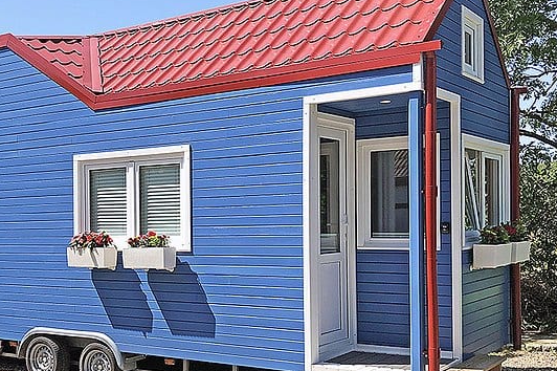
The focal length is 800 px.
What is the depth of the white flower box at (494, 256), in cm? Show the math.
Endpoints: (471, 256), (511, 256)
Actual size ≈ 35.5 cm
Size in pixels = 511 - 471 = 40 px
Distance = focal length × actual size / size in pixels = 800 × 35.5 / 40 = 710.0 cm
